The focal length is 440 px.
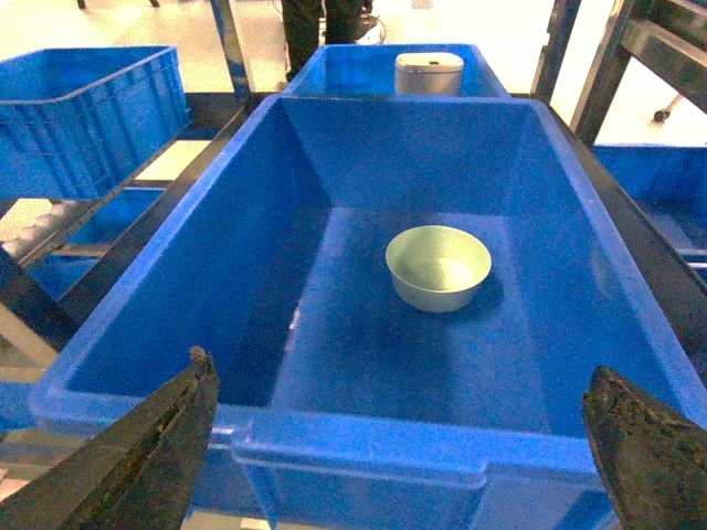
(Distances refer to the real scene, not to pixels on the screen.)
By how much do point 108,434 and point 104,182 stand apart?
80.2cm

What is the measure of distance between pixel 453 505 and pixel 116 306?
0.24m

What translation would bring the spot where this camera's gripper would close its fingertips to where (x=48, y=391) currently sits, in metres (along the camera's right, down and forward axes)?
(-0.178, 0.040, 0.134)

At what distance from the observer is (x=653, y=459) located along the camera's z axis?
3.09 inches

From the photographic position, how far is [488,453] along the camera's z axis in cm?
20.0

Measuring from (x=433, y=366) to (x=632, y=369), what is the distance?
0.21 metres

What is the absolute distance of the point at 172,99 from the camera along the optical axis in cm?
95.1

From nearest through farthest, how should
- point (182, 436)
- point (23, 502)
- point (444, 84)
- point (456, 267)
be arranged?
point (23, 502) → point (182, 436) → point (456, 267) → point (444, 84)

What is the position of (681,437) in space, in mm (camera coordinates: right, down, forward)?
(54, 28, 75)

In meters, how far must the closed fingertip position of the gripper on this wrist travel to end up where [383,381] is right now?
0.36

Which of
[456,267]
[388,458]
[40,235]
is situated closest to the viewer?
[388,458]

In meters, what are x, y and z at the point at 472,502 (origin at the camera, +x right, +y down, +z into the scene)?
(0.061, 0.128, 0.248)

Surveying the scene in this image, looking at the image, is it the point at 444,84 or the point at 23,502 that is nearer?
the point at 23,502

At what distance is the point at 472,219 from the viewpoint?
654 mm

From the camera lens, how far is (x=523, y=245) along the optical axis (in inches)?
21.39

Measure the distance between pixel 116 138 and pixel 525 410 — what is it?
77.3 cm

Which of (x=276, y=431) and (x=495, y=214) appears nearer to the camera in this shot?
(x=276, y=431)

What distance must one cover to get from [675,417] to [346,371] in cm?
39.0

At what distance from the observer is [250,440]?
0.21 meters

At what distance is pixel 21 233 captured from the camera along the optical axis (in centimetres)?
67.2

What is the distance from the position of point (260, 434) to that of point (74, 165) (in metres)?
0.68

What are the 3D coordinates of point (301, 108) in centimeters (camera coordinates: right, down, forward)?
(-8.3, -22.1, 58.7)

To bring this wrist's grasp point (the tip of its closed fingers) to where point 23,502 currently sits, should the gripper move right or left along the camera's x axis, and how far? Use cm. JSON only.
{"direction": "left", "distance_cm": 5.6}

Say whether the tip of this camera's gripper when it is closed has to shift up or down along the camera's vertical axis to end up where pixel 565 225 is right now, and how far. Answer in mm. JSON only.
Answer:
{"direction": "up", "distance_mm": 68}

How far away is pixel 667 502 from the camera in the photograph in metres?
0.08

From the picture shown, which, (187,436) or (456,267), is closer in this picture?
(187,436)

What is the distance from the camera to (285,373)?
45.5cm
